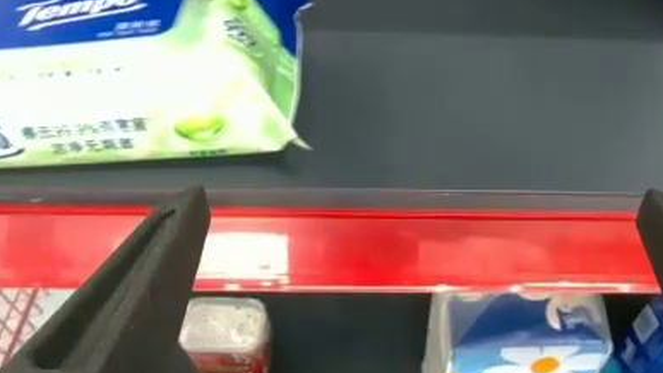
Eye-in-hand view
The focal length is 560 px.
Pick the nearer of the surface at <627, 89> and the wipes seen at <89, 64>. wipes seen at <89, 64>
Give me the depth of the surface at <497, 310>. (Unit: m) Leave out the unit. 0.46
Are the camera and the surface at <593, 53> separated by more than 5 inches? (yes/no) Yes.
